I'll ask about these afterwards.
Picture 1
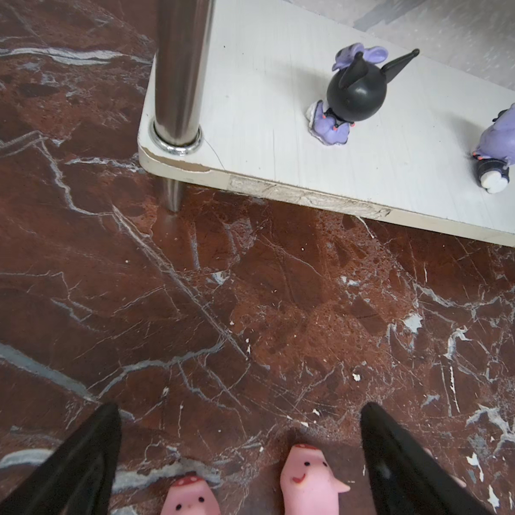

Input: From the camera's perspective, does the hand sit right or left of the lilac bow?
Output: Left.
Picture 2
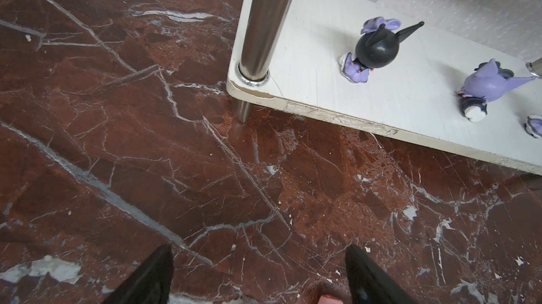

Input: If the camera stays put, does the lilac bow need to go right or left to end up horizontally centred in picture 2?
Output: Left.
